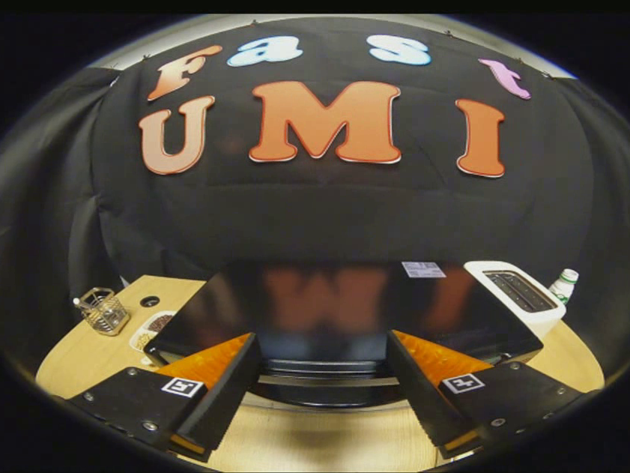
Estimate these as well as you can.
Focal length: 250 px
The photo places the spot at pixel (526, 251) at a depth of 57.2 cm.
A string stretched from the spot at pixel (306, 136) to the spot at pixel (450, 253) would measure 51.8 cm.
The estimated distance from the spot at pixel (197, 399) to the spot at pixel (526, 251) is 89.0 cm.
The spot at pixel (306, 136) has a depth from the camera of 54.2 cm.
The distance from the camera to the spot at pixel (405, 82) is 46.4 cm.
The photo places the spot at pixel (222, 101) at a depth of 53.5 cm.
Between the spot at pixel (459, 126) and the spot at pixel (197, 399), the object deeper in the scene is the spot at pixel (459, 126).
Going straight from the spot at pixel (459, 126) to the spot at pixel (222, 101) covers 62.4 cm.
